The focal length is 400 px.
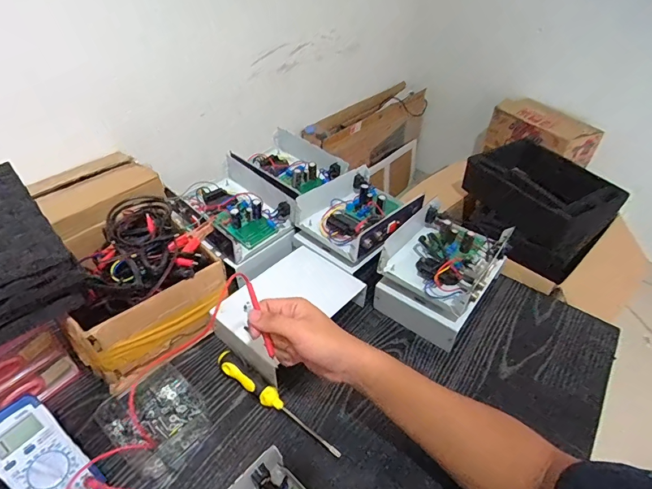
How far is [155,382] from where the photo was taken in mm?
566

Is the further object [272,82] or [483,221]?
[272,82]

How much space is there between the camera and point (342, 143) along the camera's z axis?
1829 mm

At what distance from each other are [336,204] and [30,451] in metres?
0.572

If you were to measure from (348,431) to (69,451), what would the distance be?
0.330 metres

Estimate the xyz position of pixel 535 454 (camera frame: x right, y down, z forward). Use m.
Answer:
(0.219, 0.219, 0.415)

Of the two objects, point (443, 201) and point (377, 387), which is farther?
point (443, 201)

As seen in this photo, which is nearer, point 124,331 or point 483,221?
point 124,331

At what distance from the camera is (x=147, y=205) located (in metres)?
0.662

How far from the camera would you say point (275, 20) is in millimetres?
1431

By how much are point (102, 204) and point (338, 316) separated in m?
0.629

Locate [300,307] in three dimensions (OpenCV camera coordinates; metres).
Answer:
(-0.029, 0.073, 0.461)

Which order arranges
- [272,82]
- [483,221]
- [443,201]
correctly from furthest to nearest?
[272,82] → [443,201] → [483,221]

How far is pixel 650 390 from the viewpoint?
1627 mm

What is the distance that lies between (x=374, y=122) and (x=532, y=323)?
1284mm

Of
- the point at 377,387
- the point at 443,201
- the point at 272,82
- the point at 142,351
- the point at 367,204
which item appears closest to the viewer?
the point at 377,387

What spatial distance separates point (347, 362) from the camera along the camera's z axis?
1.417 ft

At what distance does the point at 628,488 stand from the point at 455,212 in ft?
2.519

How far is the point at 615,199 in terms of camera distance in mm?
886

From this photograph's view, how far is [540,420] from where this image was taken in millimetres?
555

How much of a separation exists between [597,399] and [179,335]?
0.603m

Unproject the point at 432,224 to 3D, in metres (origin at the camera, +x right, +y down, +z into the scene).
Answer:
(0.201, -0.037, 0.747)

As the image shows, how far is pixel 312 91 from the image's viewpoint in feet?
5.162
